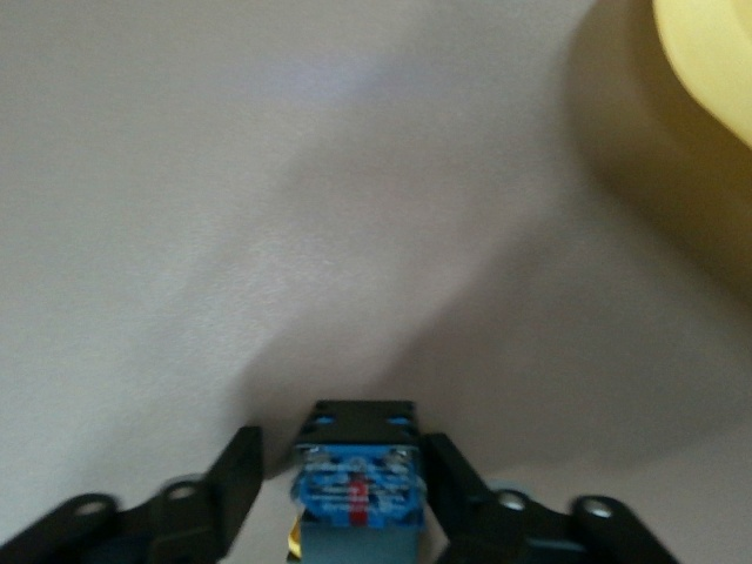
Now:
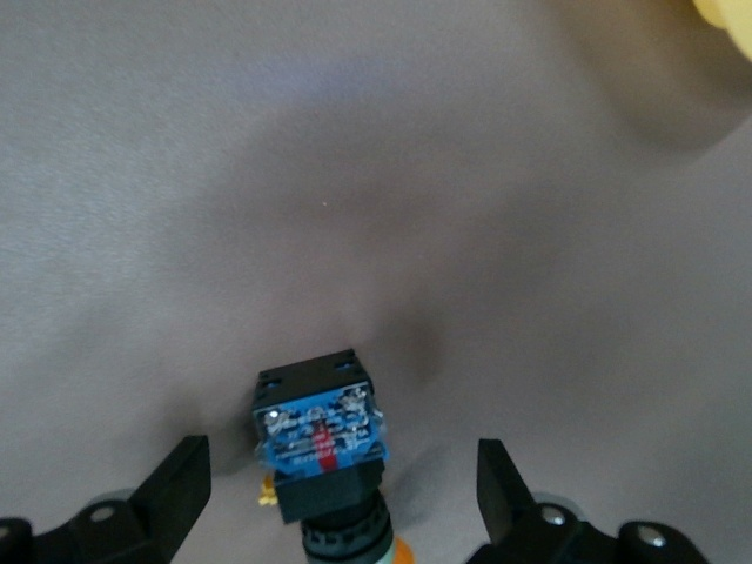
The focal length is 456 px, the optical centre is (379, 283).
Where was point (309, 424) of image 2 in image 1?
moved
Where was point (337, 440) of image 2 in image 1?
moved
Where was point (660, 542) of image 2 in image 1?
on the gripper
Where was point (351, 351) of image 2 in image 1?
moved
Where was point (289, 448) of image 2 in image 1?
moved
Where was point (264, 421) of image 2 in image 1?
moved
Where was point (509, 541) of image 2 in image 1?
on the gripper
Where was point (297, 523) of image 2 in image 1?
out of view
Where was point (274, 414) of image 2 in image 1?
moved
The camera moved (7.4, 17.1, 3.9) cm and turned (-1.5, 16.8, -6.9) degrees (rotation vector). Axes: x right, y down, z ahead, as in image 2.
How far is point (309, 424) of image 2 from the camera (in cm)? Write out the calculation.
Match in image 1: it moved, so can't triangulate
Estimated depth ≈ 12.7 cm
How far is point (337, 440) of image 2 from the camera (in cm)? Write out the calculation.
Match in image 1: it moved, so can't triangulate
Estimated depth ≈ 12.8 cm
